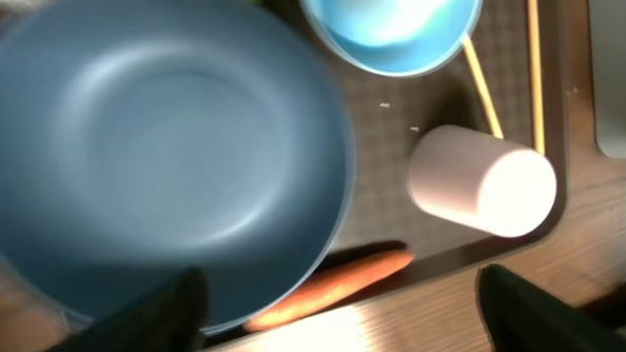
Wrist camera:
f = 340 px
Quick check: if the gripper pushes 4.8 cm straight ahead, do the fingertips stop short of the cup located at (481, 178)? -> yes
From the gripper, is the cup located at (481, 178) toward the right or left edge of the image? -> right
Is advancing the gripper 40 cm enough to take its fingertips past the chopstick located at (471, 56)? -> yes
In the image, is the chopstick located at (471, 56) down or up with respect to the cup located at (481, 178)? -> up
